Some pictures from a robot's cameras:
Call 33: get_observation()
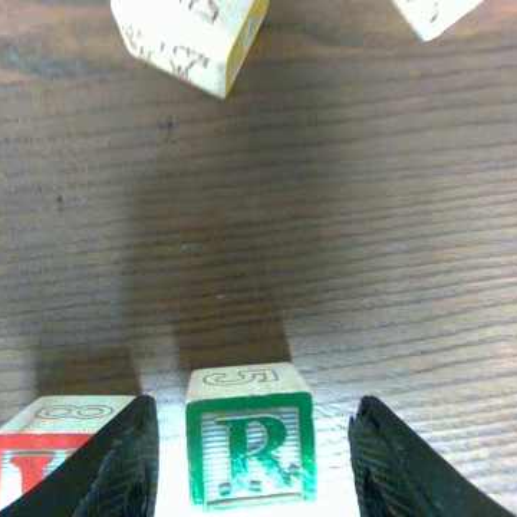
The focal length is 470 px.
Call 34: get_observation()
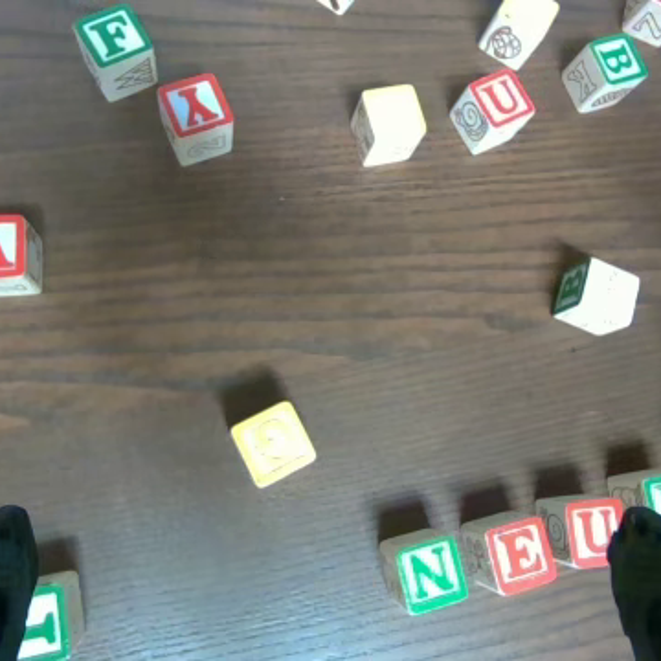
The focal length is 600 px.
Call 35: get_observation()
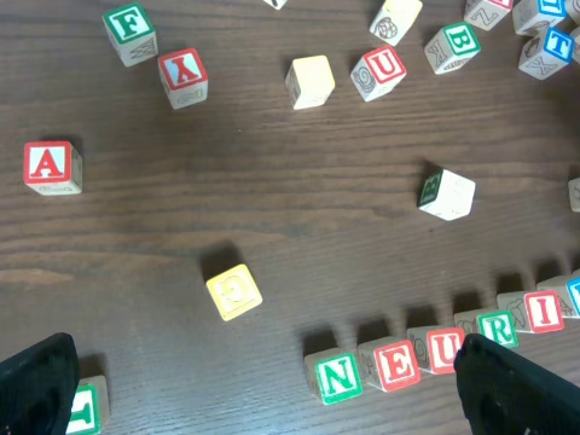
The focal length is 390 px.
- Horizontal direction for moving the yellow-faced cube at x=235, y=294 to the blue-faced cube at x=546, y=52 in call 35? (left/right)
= right
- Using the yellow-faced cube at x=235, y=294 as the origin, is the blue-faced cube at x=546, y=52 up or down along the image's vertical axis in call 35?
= up
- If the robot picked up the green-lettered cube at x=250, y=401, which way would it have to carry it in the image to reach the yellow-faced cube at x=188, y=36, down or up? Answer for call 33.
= up
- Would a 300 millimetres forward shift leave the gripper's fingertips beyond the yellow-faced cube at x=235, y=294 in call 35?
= Yes.
